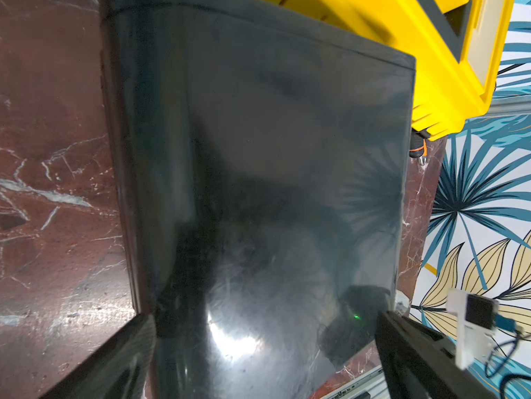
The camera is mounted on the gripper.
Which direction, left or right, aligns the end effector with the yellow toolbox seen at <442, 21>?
right
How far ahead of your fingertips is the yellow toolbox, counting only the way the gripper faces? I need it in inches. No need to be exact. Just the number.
6
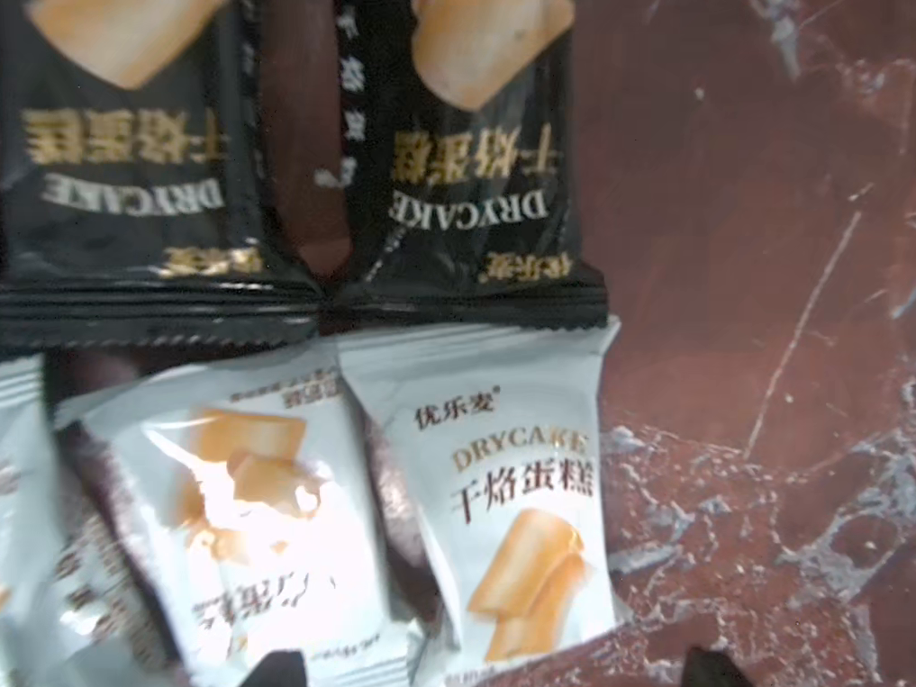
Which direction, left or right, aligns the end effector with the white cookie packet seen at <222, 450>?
left
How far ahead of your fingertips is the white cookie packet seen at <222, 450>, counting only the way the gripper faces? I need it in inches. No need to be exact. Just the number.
1
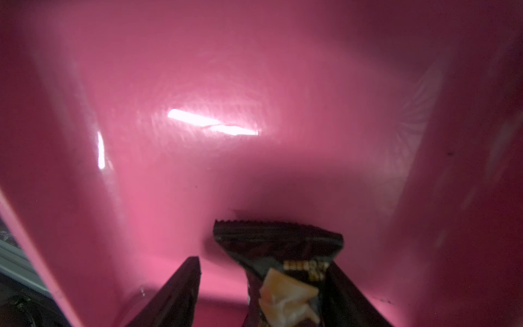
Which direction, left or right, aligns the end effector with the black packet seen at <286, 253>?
right
